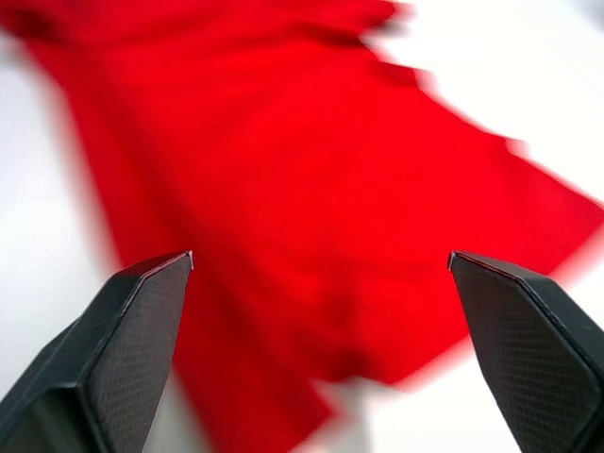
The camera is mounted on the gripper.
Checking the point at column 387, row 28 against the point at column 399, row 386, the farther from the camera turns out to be the point at column 387, row 28.
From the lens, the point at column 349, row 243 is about 17.6cm away.
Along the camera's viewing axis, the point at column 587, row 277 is 18.4cm out.
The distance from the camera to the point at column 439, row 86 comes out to 27.1cm.
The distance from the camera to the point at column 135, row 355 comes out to 6.7cm.
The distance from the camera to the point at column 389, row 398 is 13.6cm.
